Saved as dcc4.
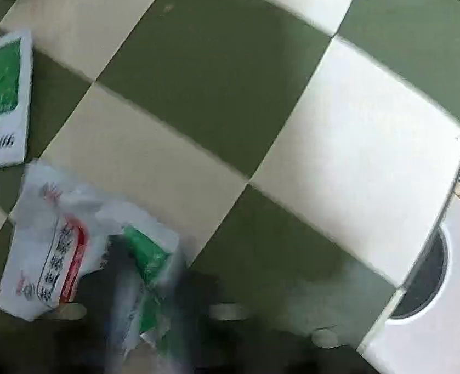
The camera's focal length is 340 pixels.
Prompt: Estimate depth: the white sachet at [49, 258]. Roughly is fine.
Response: about 127 millimetres

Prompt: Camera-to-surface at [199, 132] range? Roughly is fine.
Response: about 133 millimetres

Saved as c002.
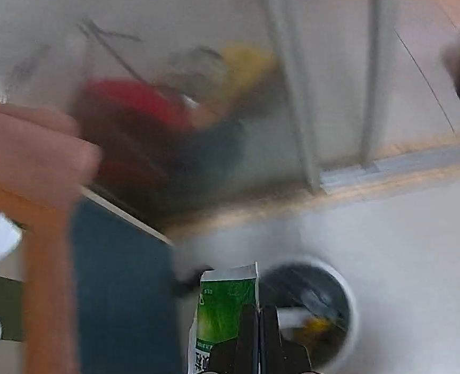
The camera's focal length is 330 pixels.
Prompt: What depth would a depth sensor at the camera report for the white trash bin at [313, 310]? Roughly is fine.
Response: about 646 millimetres

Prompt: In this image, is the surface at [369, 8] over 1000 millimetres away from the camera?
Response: no

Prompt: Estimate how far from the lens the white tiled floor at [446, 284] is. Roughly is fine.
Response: about 712 millimetres

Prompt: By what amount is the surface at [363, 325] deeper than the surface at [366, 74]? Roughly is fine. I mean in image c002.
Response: about 154 millimetres

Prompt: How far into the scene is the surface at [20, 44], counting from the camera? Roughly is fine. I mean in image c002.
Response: about 394 millimetres

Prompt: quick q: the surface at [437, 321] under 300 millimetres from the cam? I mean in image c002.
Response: no

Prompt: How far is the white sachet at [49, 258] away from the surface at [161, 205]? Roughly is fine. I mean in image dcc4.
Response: about 54 millimetres

